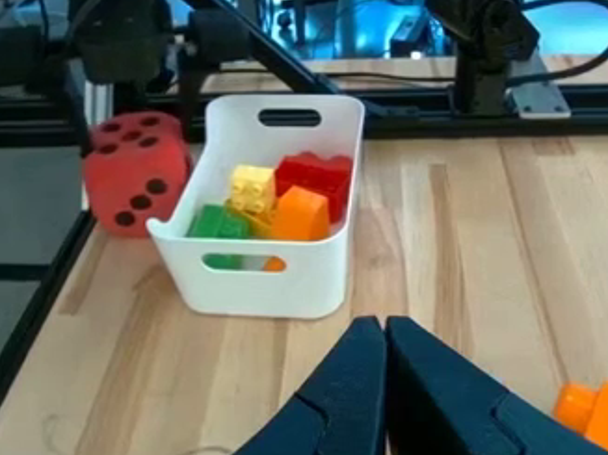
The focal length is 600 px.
When you look at this photo, can you tell me which of the two, the surface at (402, 225) or the white tray at pixel (255, 270), is positioned farther away from the camera that took it?
Answer: the surface at (402, 225)
Find the real distance, not the image one, between the white tray at pixel (255, 270) and the surface at (530, 218). (in centimeters)
Answer: 24.5 centimeters
distance camera the surface at (337, 294)
(in centimeters)
Answer: 42.7 centimeters
Estimate, in the real 3D scene, the distance from the surface at (292, 246) to the surface at (510, 292). (in centimeters)
Answer: 17.4 centimeters
How far does the surface at (530, 218) lie from the point of view of this shot in centimeters?
Answer: 50.7 centimeters
I'm trying to tell which is farther from the camera, the surface at (441, 90) or the surface at (214, 149).
Answer: the surface at (441, 90)
How far does the surface at (292, 246) lie from the point of view of this shot in centimeters?
Answer: 39.1 centimeters
Give me the direct distance from the surface at (214, 149) to the surface at (337, 294). (in centimeters)
Answer: 19.2 centimeters
